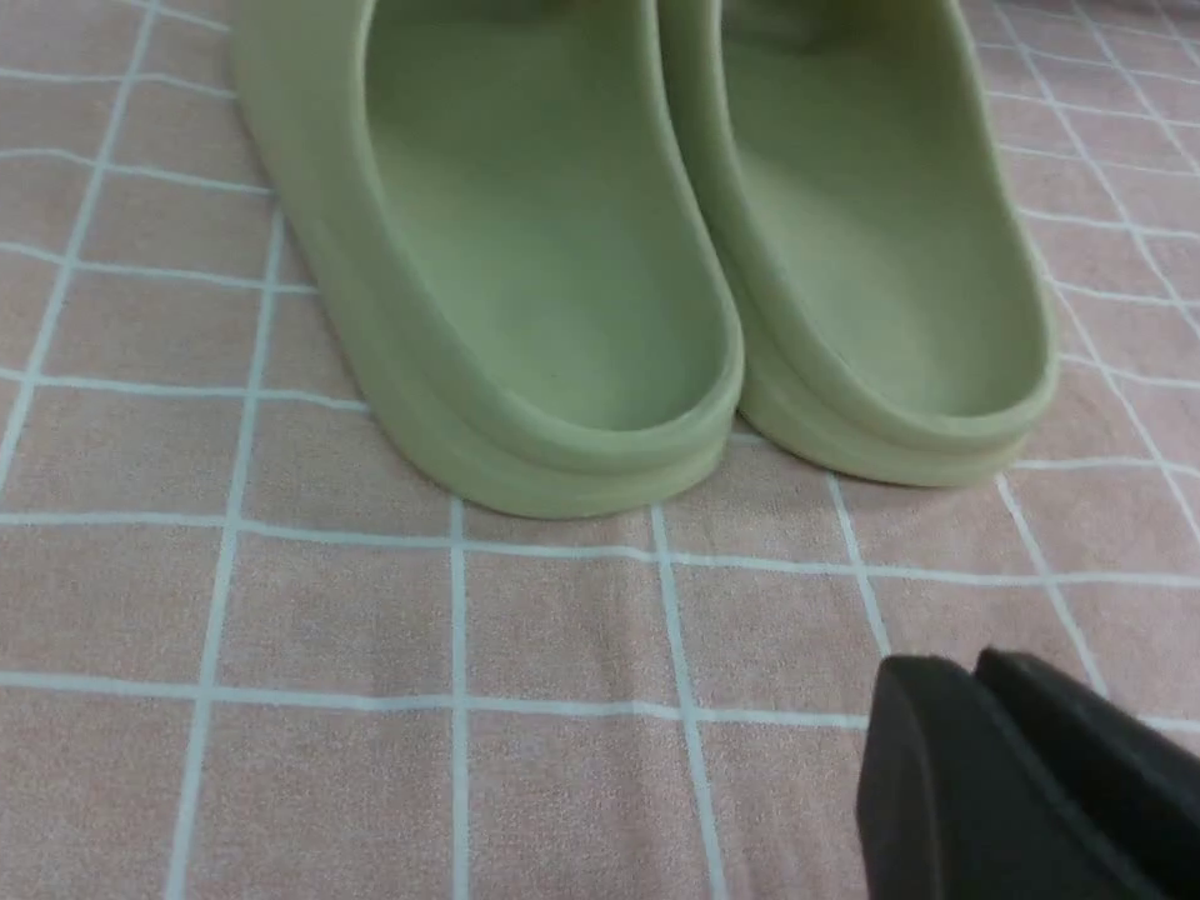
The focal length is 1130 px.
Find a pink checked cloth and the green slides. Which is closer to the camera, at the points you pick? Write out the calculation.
Pink checked cloth: at (98, 600), depth ~ 22.8 cm
Green slides: at (596, 311), depth ~ 28.7 cm
Depths: 22.8 < 28.7
Closer: pink checked cloth
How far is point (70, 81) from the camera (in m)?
0.338
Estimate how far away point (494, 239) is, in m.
0.305
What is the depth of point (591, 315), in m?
0.286
